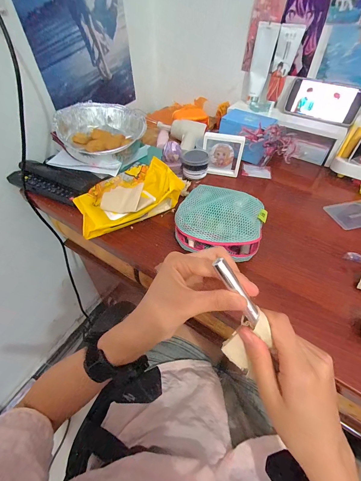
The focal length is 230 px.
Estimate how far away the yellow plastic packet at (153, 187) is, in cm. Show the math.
Edges: (82, 232), (185, 184)
Actual size ≈ 22.1 cm
Size in the image = √((185 - 82)² + (232 - 184)²) = 114 px
Distance = focal length × actual size / size in the image = 230 × 22.1 / 114 = 44.6 cm
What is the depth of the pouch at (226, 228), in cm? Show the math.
Edges: (175, 213), (261, 233)
Actual size ≈ 15.7 cm
Size in the image = √((261 - 175)² + (233 - 213)²) = 88 px
Distance = focal length × actual size / size in the image = 230 × 15.7 / 88 = 41.0 cm
